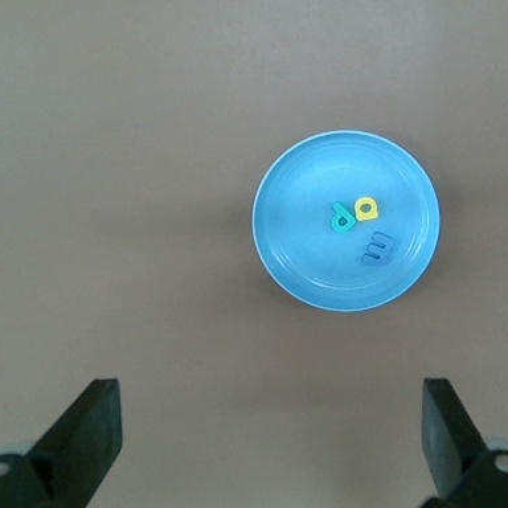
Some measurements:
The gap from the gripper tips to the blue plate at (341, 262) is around four hundred six millimetres.
